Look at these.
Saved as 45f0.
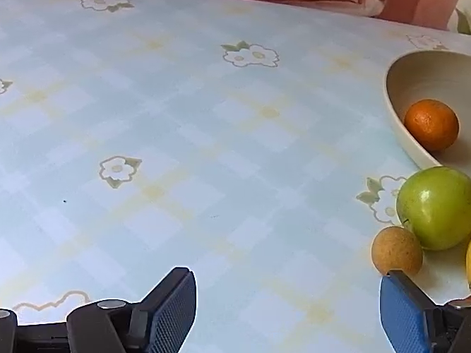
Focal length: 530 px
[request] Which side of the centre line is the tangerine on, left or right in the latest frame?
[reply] Right.
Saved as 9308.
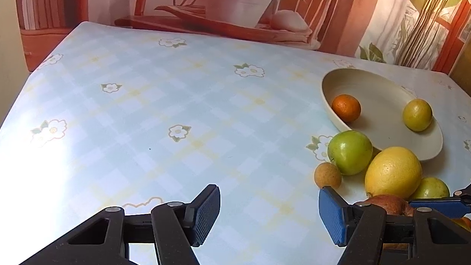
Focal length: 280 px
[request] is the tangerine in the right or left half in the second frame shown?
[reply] Right.
